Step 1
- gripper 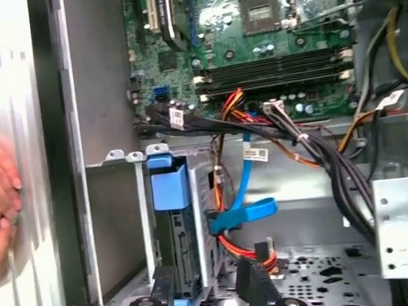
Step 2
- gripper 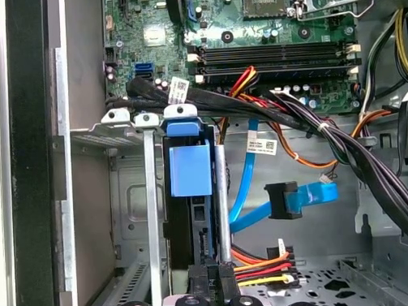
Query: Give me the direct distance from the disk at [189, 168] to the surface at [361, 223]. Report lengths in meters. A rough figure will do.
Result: 0.17
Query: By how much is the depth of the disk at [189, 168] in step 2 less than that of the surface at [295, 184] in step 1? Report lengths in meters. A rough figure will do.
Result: 0.20
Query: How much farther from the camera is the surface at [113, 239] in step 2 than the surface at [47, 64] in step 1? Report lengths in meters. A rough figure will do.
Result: 0.08
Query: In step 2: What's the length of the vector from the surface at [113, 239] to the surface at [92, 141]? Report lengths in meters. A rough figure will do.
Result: 0.12
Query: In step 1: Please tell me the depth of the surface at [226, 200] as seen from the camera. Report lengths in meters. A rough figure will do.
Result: 0.35
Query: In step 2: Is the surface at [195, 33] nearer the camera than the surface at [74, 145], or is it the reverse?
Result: surface at [74, 145]
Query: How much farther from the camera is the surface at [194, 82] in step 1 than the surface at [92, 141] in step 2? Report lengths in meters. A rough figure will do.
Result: 0.11
